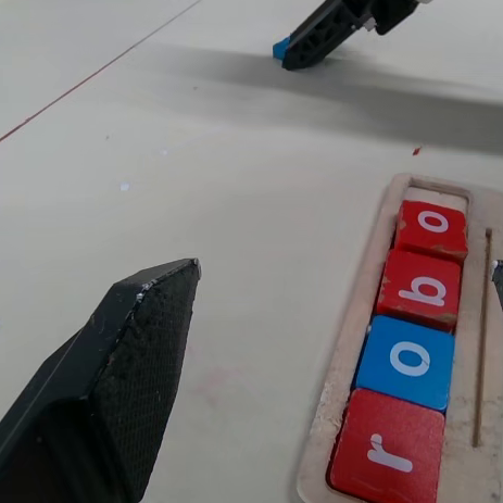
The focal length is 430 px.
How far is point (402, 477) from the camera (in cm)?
12.5
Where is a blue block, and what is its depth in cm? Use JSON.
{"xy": [407, 356], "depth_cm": 15.3}
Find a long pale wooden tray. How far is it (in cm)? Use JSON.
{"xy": [470, 469], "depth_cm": 13.0}
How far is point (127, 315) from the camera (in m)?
0.069
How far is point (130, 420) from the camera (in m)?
0.067
